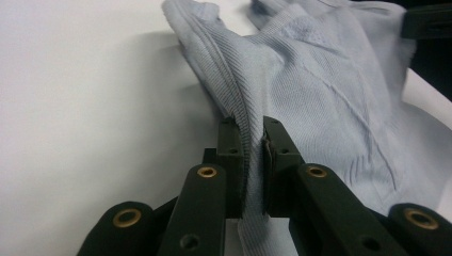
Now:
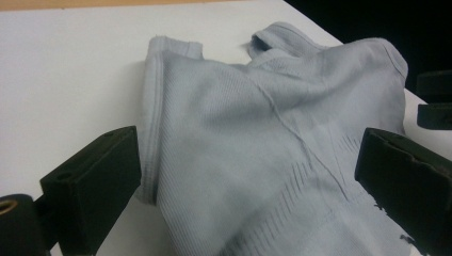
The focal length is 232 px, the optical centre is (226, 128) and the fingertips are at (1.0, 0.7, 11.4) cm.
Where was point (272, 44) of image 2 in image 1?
[272, 5]
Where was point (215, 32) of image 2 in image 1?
out of view
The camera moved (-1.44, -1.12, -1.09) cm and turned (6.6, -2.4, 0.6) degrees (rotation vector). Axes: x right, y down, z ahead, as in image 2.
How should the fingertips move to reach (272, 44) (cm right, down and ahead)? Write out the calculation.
Same point in image 1: (272, 5)
Lens distortion: small
Corrected for the turn = (272, 5) rotated by (-6.6, 2.4, -0.6) degrees = (278, 36)
Shift in y = 36 - 44 = -8 px, too small to triangulate
Depth by eye ≈ 30.9 cm
Right of the camera = (x - centre x) × depth / focal length = (272 - 226) × 30.9 / 232 = 6.1 cm
Down from the camera = (y - centre y) × depth / focal length = (44 - 128) × 30.9 / 232 = -11.2 cm
From the fingertips = (right, down, depth) - fingertips = (6.1, -11.2, 30.9) - (1.0, 0.7, 11.4) = (5.1, -11.9, 19.5) cm
Between the fingers? no
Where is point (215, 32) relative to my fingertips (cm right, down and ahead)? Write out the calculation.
Same point in image 1: out of view, so can't triangulate
Depth by eye ≈ 32.4 cm
Right of the camera ≈ -1.4 cm
Down from the camera ≈ -13.5 cm
From the fingertips = (right, down, depth) - fingertips = (-1.4, -13.5, 32.4) - (1.0, 0.7, 11.4) = (-2.4, -14.2, 21.0) cm
Between the fingers? no
